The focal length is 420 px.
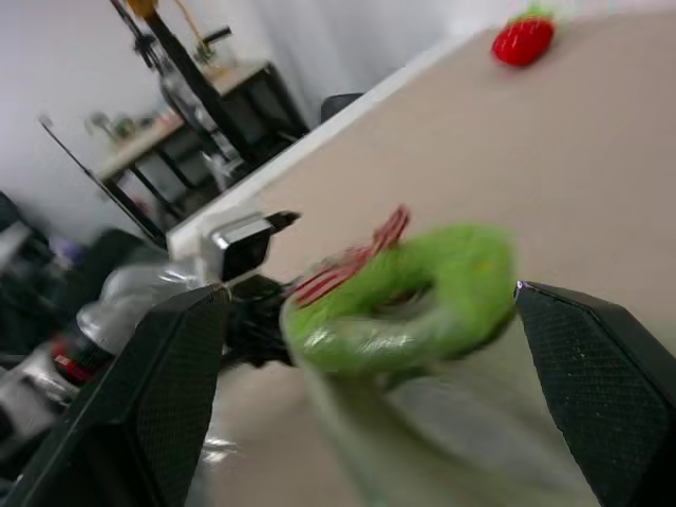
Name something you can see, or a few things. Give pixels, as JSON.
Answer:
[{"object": "green plush keychain", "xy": [408, 299]}]

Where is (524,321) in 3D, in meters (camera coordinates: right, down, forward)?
(0.046, 0.016, 0.099)

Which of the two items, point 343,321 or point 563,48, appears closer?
point 343,321

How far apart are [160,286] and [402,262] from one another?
215mm

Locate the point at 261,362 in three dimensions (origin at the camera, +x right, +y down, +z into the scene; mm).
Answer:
(-52, 79, 300)

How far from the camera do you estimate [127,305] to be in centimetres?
32.0

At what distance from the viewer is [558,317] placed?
8.3 centimetres

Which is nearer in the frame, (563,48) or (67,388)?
(67,388)

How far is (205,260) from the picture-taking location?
10.89 inches

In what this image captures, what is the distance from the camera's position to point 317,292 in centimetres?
21.4

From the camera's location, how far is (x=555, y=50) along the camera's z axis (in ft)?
2.00

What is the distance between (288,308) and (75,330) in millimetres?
215

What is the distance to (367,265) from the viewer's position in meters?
0.21

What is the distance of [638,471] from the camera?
6.4cm

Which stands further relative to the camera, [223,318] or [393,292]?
[393,292]

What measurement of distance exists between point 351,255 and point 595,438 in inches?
6.44

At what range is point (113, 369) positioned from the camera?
0.07m

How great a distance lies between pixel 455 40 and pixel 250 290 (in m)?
0.84
